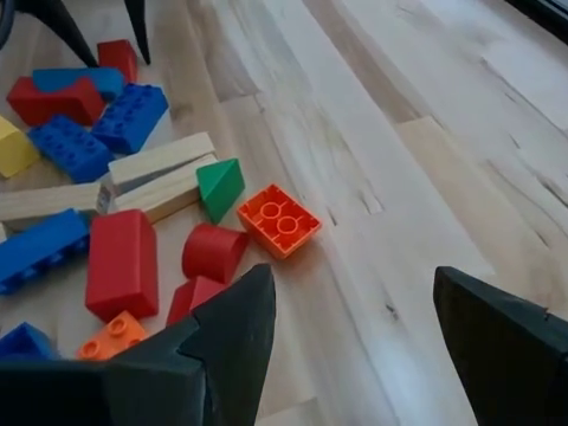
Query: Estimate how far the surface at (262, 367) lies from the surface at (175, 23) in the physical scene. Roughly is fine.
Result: Straight line: 45 cm.
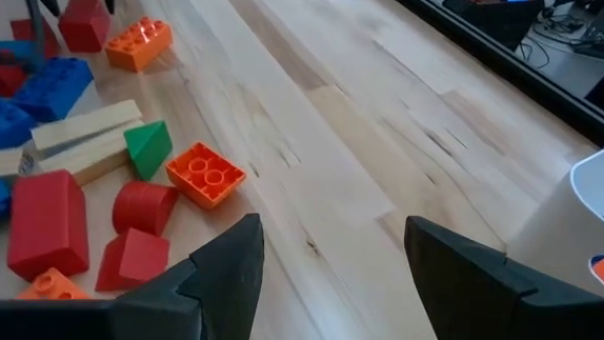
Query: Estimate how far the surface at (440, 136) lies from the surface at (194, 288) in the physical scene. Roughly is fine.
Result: Straight line: 30 cm.
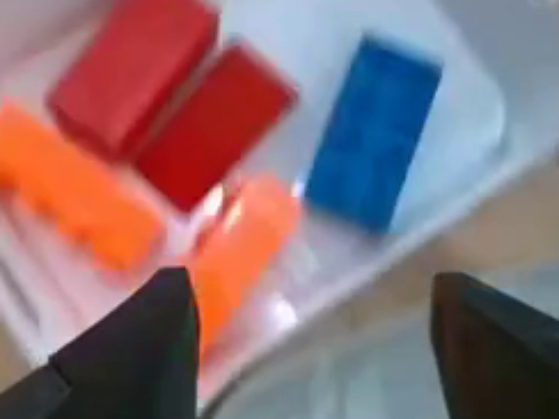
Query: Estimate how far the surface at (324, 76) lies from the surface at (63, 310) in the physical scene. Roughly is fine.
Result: Straight line: 13 cm.
